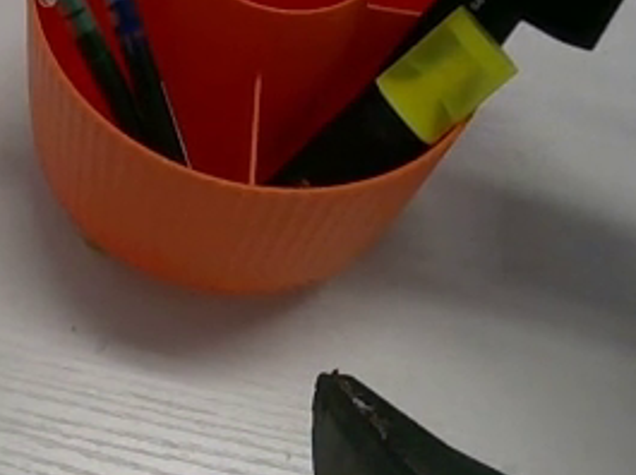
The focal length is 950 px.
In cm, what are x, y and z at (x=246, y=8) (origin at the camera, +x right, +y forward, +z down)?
(-2.0, 26.7, -6.4)

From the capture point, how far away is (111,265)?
1.139 feet

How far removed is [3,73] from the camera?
0.375m

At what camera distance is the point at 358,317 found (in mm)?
364

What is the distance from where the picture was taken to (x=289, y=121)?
0.304 metres

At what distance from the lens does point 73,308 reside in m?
0.334

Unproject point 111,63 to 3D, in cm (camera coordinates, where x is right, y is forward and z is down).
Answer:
(-6.5, 29.4, -5.5)

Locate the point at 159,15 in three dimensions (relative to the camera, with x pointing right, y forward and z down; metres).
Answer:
(-0.049, 0.291, -0.069)

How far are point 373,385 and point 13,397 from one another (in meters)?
0.130

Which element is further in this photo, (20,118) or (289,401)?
(20,118)

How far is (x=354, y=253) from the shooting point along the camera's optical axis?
0.329 meters

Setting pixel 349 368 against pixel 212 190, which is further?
pixel 349 368

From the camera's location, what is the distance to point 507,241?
1.309ft

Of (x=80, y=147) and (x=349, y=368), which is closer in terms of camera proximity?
(x=80, y=147)

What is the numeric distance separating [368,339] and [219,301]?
0.188ft

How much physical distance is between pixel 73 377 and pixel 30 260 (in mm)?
49

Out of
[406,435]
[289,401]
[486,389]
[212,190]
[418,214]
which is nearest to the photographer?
[406,435]

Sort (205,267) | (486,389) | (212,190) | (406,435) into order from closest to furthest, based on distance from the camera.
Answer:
1. (406,435)
2. (212,190)
3. (205,267)
4. (486,389)

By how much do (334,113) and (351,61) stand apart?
0.017 m

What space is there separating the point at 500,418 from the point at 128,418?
0.136 metres

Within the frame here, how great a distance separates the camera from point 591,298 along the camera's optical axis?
39.6 centimetres

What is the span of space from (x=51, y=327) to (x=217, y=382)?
0.063 metres

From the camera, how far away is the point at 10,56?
1.246ft
